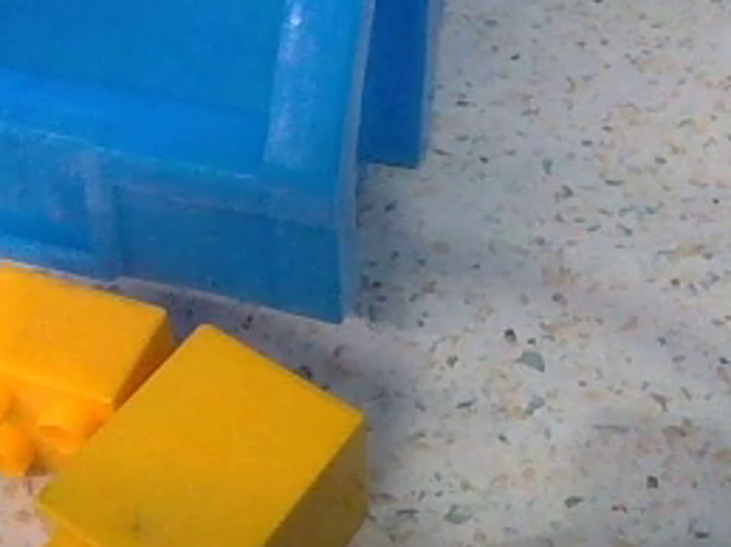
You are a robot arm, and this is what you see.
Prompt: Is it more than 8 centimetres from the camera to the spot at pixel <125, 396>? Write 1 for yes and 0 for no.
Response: 1

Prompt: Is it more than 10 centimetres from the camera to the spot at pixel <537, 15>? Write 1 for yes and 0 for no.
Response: 1

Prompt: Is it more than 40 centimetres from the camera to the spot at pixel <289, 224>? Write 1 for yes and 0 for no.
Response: 0

